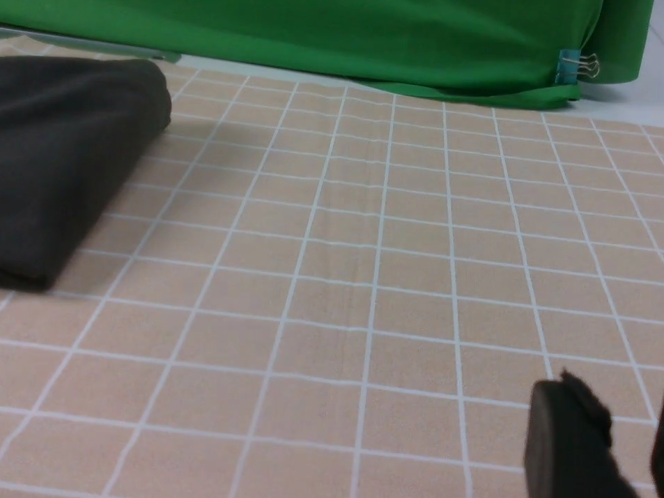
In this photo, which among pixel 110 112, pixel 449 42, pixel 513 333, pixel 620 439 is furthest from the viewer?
pixel 449 42

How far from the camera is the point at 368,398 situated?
297mm

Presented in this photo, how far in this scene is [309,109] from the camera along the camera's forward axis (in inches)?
22.57

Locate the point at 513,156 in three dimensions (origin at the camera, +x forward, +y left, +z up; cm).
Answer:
(51.6, -15.0, 7.7)

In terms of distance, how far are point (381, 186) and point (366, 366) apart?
0.605ft

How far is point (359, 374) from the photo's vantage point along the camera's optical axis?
0.310 m

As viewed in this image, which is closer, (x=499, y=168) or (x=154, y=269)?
(x=154, y=269)

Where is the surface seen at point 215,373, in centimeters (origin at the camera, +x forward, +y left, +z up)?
(30.8, 5.5, -6.0)

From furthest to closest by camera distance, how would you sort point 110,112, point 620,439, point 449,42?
1. point 449,42
2. point 110,112
3. point 620,439

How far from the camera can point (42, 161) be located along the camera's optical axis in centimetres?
38.0

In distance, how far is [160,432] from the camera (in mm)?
278

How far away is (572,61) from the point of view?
56.1cm

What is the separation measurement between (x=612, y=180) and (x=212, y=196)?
30.8cm

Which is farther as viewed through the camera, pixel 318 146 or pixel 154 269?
pixel 318 146

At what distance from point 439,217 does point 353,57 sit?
24.9cm

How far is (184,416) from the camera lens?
0.286 m

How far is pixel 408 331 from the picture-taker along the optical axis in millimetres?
336

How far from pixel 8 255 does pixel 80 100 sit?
0.126 metres

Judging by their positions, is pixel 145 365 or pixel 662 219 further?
pixel 662 219

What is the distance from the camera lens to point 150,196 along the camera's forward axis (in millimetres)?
436

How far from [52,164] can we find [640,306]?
0.351m

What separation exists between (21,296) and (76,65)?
183 mm

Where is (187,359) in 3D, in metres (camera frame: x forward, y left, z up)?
(0.315, 0.070, -0.054)
